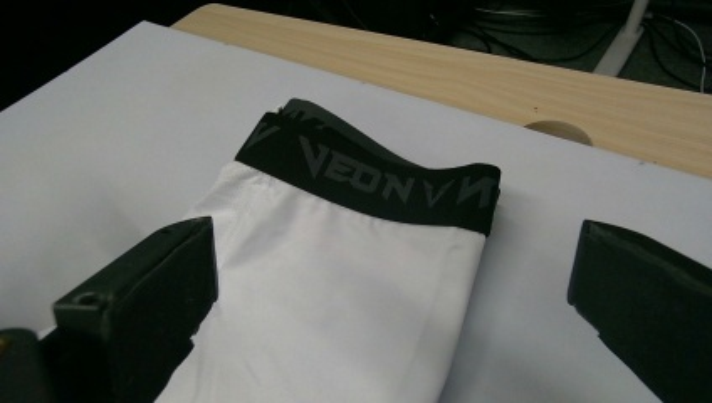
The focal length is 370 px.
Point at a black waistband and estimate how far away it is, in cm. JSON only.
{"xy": [304, 146], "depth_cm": 20.6}
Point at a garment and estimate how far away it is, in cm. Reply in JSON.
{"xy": [351, 229], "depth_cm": 19.6}
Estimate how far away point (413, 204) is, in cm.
19.0
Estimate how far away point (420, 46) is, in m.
0.357
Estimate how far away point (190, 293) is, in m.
0.073
